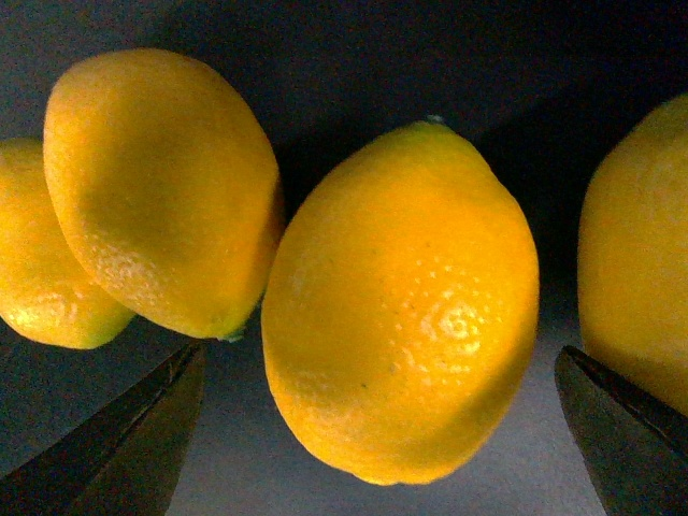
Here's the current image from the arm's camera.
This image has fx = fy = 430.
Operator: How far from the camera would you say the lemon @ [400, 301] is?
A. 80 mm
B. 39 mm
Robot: A.
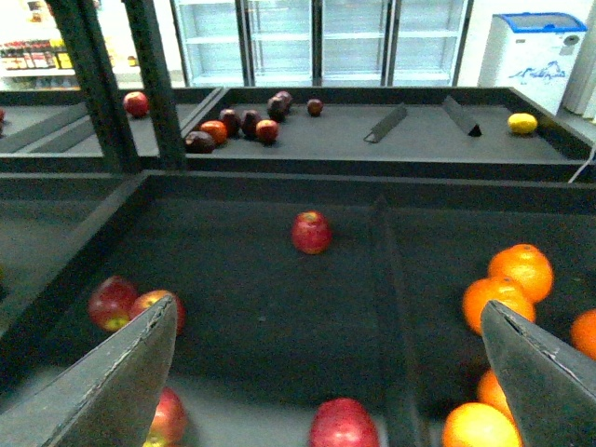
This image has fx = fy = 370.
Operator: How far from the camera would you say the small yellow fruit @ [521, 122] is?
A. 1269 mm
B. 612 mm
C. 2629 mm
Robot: A.
